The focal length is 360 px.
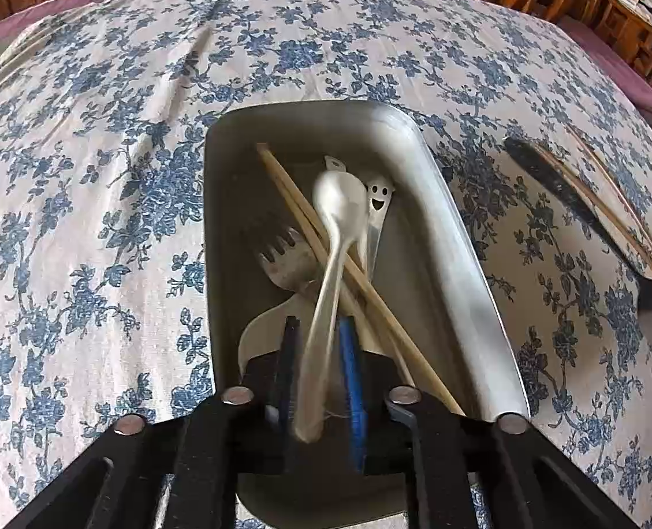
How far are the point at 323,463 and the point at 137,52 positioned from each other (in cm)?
41.7

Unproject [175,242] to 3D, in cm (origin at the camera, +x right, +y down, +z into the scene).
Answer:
(-9.2, -1.3, 20.4)

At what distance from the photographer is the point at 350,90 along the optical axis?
0.288 metres

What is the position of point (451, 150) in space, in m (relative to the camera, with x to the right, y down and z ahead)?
(0.103, -0.091, 0.265)

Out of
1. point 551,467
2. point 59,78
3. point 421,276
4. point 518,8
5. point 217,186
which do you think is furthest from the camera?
point 518,8

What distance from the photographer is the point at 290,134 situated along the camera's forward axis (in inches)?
8.15

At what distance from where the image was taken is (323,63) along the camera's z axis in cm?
30.5

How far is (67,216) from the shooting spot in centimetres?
20.3

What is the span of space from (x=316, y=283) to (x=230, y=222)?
6.3cm

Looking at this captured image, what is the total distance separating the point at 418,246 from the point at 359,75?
7.43 inches

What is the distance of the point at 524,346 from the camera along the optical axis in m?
0.194

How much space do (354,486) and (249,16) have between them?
468mm

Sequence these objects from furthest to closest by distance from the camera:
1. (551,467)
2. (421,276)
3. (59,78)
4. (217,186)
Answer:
(59,78), (421,276), (217,186), (551,467)

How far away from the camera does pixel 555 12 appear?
1.810ft

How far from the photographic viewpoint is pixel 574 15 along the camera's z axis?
0.942 m

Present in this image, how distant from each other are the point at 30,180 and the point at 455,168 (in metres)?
0.349

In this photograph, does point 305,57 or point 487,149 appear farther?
point 305,57

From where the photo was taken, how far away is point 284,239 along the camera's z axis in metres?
0.188

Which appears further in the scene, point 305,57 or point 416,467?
point 305,57

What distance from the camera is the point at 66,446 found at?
139 millimetres

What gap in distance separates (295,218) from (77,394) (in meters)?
0.163

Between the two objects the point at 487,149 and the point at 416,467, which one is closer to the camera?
the point at 416,467

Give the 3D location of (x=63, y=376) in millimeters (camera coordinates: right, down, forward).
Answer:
(-150, 68, 156)
